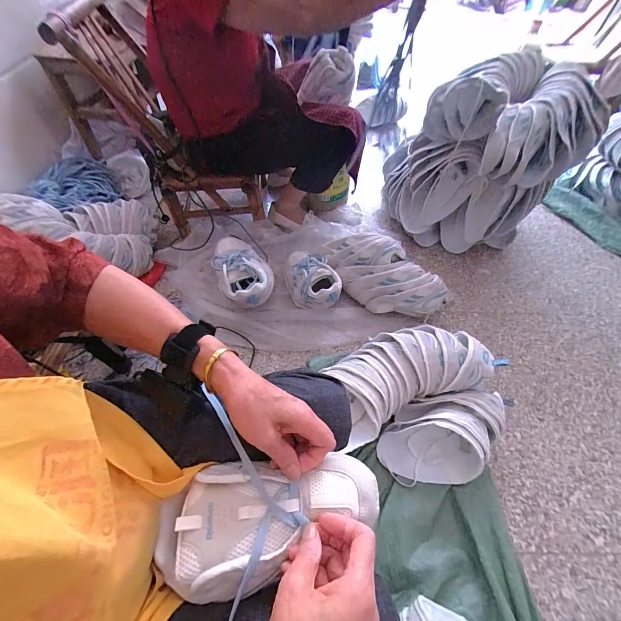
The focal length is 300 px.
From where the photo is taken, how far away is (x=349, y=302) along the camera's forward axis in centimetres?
96.7

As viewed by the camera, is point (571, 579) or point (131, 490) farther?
point (571, 579)

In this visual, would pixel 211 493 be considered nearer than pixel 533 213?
Yes

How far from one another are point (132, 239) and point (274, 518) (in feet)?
2.96

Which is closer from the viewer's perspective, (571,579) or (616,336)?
(571,579)

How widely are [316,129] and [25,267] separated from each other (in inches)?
30.80

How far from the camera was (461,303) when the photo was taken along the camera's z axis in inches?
39.72

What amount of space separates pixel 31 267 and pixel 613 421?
1.22 meters

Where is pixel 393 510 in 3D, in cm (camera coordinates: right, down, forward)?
(18.1, 43.4, 64.9)

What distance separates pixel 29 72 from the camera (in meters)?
0.91

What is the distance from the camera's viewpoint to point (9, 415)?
0.20m

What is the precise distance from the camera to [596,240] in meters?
1.25

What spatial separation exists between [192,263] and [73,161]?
562 millimetres

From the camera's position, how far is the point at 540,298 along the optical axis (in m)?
1.03

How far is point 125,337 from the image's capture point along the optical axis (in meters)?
0.32

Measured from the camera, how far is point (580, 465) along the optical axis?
72.8 centimetres

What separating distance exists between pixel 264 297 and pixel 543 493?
0.82 metres

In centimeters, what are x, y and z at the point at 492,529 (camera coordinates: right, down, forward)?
(38.6, 46.6, 63.6)

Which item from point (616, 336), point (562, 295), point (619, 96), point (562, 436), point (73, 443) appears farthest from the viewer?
point (619, 96)

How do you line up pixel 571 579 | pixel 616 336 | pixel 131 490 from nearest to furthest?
pixel 131 490 → pixel 571 579 → pixel 616 336

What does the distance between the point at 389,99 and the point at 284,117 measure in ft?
1.61

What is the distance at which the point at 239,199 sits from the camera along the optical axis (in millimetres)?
1164

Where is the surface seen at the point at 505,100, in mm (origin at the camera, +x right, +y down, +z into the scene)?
(596, -639, 913)
